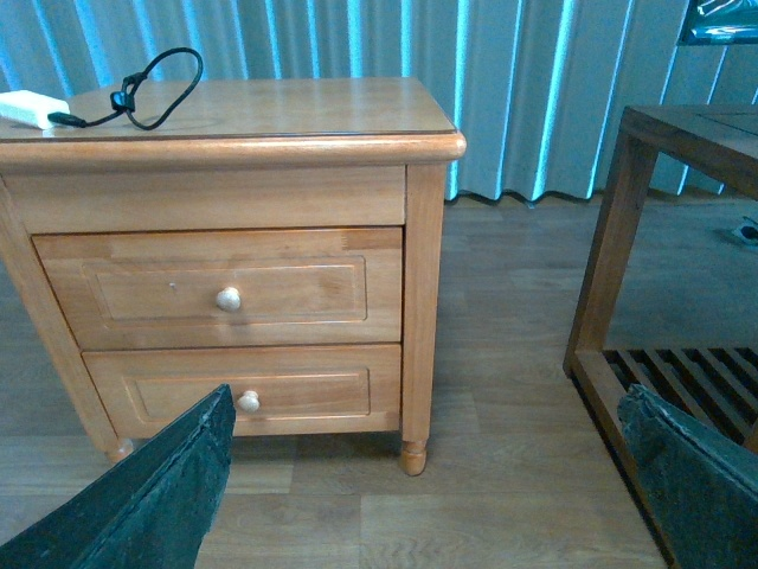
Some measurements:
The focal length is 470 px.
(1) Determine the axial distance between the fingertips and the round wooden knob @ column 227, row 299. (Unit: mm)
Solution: 343 millimeters.
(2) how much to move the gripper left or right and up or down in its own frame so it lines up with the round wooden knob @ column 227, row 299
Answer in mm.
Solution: Left 167 millimeters; down 184 millimeters.
